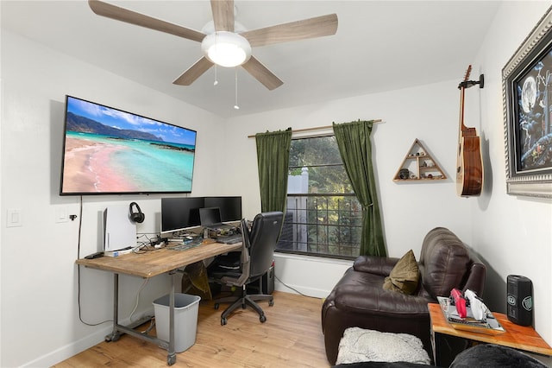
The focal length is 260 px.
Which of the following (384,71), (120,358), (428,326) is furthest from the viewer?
(384,71)

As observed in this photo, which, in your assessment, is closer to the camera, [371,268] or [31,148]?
[31,148]

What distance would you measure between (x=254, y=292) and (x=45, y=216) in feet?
7.80

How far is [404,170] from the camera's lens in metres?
2.97

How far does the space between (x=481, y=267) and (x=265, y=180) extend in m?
2.59

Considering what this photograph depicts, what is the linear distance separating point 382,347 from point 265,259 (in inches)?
58.9

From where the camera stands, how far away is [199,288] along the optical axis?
309 cm

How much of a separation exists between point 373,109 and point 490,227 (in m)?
1.77

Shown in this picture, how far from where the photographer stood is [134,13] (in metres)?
1.36

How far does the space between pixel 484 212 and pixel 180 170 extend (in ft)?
10.4

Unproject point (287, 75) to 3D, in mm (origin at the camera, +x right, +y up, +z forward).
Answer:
(120, 1116, 2670)

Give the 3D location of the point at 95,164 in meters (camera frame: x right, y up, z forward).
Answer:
(-1.65, 0.18, 2.36)

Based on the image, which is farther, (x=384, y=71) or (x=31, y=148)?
(x=384, y=71)

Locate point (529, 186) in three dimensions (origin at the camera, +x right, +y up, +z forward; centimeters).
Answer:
(127, -1, 130)

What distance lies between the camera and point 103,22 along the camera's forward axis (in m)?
1.84

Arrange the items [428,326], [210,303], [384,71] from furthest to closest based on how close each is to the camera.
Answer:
[210,303] → [384,71] → [428,326]

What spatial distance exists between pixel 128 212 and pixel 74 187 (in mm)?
534

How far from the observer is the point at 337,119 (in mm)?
3371

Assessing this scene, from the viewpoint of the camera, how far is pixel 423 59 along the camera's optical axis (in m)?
2.37

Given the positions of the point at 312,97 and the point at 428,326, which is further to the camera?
the point at 312,97

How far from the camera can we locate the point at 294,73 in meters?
2.63

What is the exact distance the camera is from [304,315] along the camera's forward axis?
9.42ft

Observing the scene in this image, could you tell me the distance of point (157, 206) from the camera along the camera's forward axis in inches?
119
